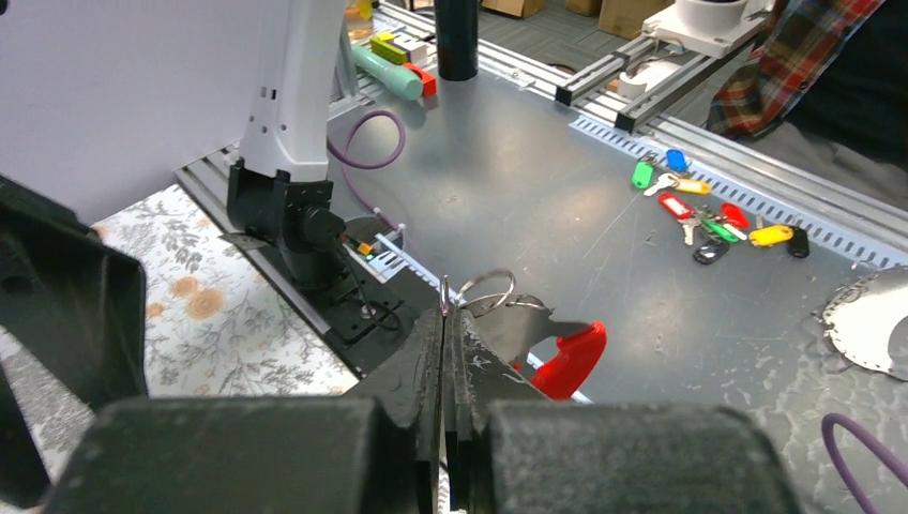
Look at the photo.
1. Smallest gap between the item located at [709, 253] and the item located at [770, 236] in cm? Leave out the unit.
3.1
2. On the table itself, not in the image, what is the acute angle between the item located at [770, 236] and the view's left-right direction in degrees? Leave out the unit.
13
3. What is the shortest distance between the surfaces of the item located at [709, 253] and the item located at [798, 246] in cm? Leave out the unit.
6.4
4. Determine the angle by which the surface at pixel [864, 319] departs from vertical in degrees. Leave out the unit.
88
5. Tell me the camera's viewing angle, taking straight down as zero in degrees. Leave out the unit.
41
